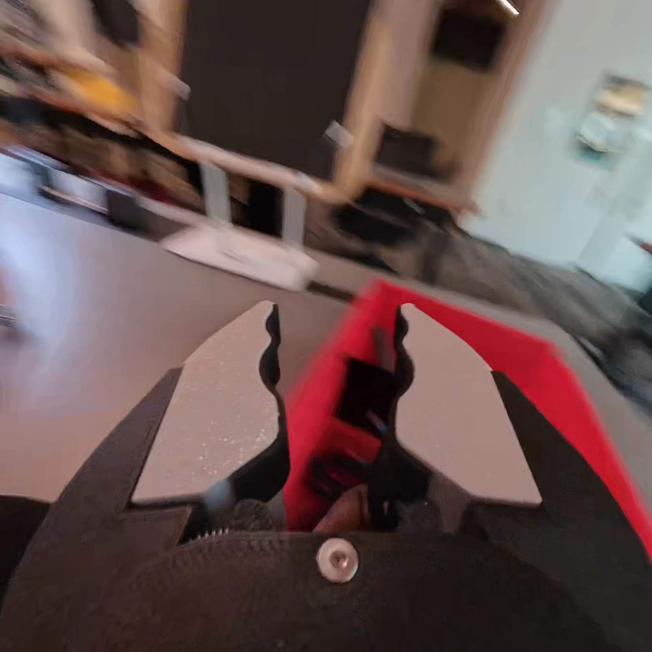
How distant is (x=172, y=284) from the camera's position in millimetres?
490

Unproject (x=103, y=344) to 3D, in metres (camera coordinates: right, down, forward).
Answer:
(-0.229, 0.020, 0.359)

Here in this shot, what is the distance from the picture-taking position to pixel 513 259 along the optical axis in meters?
4.144

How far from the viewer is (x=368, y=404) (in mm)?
304

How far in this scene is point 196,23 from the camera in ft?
1.595

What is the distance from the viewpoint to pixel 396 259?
311.5cm

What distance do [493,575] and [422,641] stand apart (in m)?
0.014

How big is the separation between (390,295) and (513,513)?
1.148 ft

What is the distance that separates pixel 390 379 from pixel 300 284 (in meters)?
0.337

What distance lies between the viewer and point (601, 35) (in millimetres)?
3311

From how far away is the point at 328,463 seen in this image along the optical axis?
0.279 metres

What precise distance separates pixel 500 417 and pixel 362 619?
0.052 m

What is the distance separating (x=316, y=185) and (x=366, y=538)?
51.8 cm

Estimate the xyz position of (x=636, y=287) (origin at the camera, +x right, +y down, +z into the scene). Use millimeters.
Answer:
(4047, -494, 4238)

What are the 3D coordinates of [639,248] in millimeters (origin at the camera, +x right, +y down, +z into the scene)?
(3878, -956, 4030)

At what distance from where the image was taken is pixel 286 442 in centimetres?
7.4

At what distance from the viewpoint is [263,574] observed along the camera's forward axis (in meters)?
0.049
